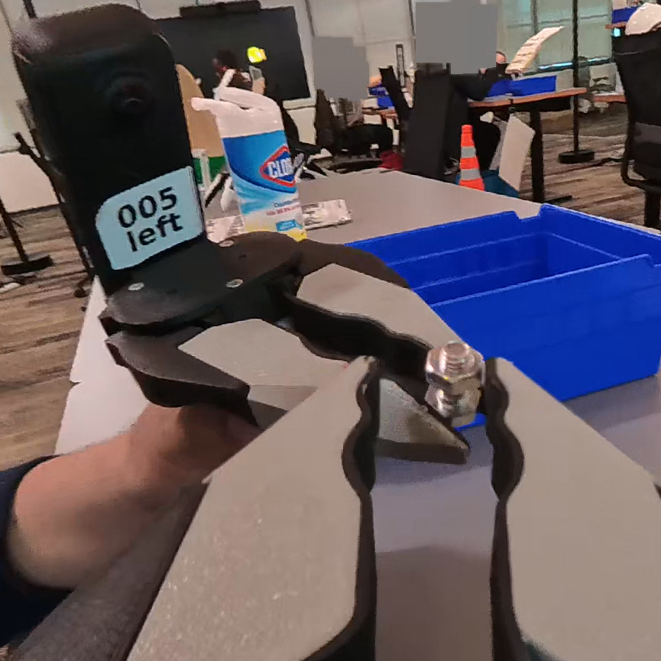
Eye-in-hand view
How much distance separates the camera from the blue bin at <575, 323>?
Approximately 407mm.
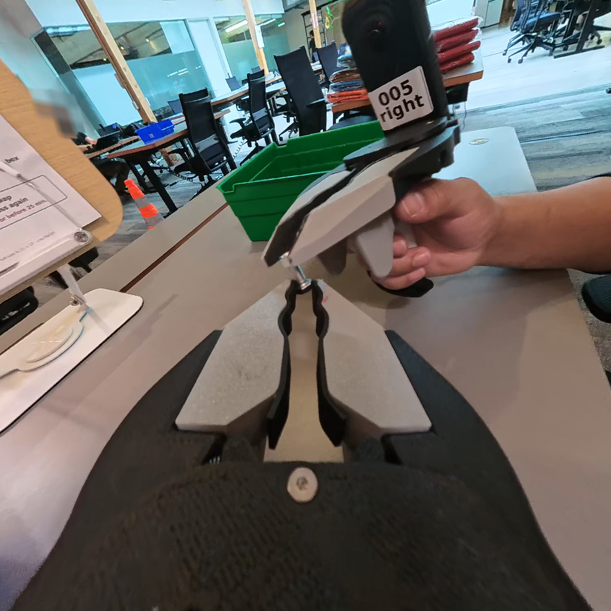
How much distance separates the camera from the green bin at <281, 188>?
Approximately 351mm.
